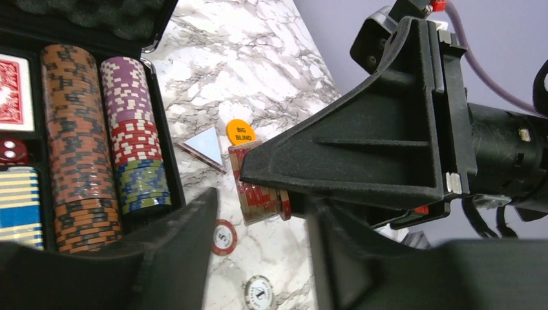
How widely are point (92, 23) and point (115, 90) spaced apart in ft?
0.219

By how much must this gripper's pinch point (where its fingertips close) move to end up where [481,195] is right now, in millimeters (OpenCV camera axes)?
(126, 3, 11)

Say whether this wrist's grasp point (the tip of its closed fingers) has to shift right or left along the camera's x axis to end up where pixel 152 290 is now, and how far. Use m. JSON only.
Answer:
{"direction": "left", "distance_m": 0.021}

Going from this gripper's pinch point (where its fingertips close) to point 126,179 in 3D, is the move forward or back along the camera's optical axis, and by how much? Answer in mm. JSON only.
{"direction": "forward", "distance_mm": 79}

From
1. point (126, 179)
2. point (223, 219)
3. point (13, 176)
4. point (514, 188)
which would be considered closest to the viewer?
point (514, 188)

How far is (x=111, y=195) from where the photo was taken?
8.33 inches

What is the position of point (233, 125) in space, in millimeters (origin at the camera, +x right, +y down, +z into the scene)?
(-60, -46, 393)

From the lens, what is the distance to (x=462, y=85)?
139mm

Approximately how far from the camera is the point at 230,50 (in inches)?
18.23

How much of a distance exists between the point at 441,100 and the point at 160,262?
14.0 centimetres

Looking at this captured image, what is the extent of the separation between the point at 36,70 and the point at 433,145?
11.48 inches

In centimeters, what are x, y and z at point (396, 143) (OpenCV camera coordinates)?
(5.2, -0.6, 12.1)

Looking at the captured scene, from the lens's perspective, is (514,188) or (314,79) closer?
(514,188)

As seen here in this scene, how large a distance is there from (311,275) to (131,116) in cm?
29.9

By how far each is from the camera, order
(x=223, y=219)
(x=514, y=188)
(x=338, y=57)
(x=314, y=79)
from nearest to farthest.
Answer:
(x=514, y=188) → (x=223, y=219) → (x=314, y=79) → (x=338, y=57)

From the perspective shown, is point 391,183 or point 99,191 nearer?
point 391,183

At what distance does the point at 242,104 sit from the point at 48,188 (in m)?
0.274

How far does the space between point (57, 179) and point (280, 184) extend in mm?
176

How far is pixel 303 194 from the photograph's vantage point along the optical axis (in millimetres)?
136

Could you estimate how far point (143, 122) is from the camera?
0.249 metres

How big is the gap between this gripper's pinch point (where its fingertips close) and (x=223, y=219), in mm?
190

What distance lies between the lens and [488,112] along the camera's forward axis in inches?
5.88

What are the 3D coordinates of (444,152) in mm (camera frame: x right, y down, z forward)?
(77, -3, 128)

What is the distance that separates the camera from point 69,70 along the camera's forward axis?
0.223m

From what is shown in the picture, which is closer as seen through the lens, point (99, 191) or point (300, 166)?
point (300, 166)

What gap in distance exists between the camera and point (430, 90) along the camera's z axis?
12.9cm

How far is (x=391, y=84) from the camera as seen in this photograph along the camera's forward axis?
5.37 inches
